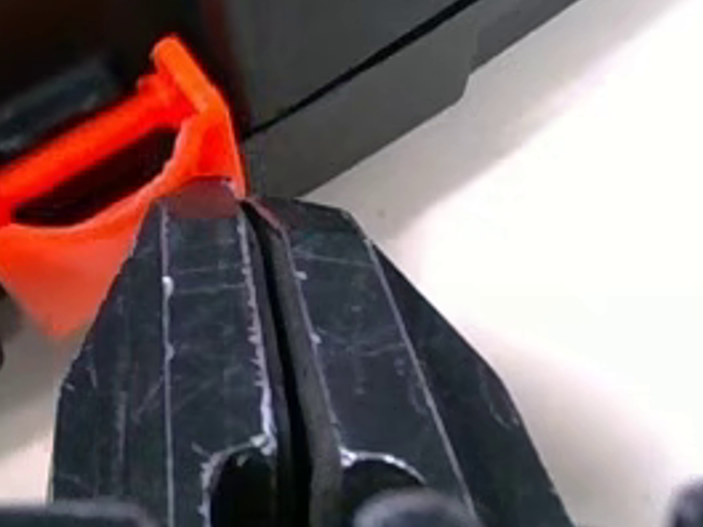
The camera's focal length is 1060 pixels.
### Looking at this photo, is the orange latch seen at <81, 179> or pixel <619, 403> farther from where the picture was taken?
Pixel <619, 403>

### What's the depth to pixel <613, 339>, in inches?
5.2in

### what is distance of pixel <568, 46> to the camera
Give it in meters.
0.154m

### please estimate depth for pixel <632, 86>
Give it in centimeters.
15.0cm

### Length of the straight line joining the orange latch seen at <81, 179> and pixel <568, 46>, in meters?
0.082m

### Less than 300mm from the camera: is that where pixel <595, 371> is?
Yes

